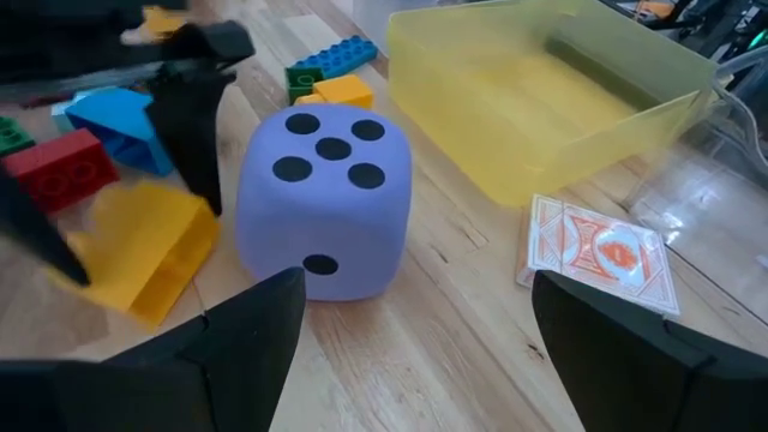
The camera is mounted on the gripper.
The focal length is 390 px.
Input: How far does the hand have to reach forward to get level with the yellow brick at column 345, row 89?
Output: Approx. 221 mm.
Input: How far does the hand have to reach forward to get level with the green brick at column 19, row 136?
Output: Approx. 145 mm.
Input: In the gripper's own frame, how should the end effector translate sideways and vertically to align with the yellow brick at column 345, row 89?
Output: 42 mm left; 42 mm up.
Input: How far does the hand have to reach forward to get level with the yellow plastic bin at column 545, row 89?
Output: Approx. 333 mm.
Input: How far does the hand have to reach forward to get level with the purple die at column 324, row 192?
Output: Approx. 62 mm.
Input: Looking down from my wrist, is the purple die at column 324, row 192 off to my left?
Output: Yep.
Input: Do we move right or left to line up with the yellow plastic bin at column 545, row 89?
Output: right
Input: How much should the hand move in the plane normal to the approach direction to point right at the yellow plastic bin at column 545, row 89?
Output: 157 mm right; 37 mm up.
